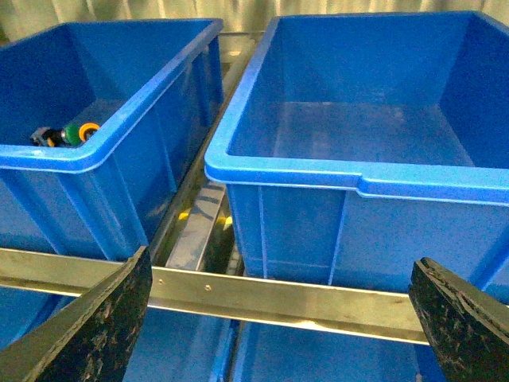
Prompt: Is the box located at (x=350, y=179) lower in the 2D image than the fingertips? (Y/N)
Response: N.

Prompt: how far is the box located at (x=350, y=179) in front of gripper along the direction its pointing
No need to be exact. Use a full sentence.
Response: Only counting the approach direction, the box located at (x=350, y=179) is forward of the fingertip plane by 115 millimetres.

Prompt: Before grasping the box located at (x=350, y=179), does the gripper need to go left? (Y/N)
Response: N.

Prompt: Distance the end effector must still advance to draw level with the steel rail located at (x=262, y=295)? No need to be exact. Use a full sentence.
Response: The approach depth from the fingertips to the steel rail located at (x=262, y=295) is about 151 millimetres.

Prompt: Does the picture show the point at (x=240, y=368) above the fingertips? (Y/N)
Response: N.

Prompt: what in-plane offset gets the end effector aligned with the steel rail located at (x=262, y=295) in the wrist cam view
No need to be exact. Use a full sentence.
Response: The planar move that aligns the end effector with the steel rail located at (x=262, y=295) is 1 millimetre to the left and 178 millimetres down.

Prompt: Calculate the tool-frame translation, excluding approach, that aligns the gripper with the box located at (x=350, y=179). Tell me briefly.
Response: Go 56 millimetres right and 28 millimetres down.

